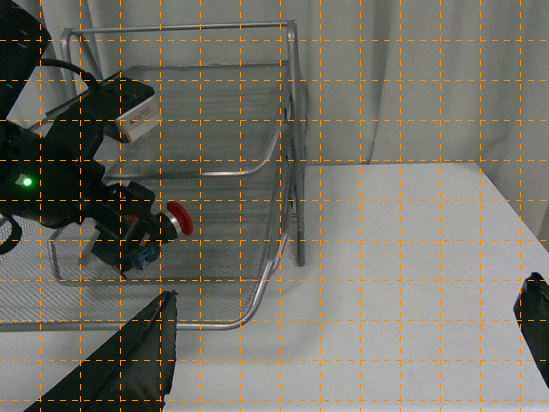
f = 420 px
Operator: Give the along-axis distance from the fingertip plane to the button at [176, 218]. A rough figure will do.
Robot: around 24 centimeters
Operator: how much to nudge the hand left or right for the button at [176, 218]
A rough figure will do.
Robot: left by 12 centimeters
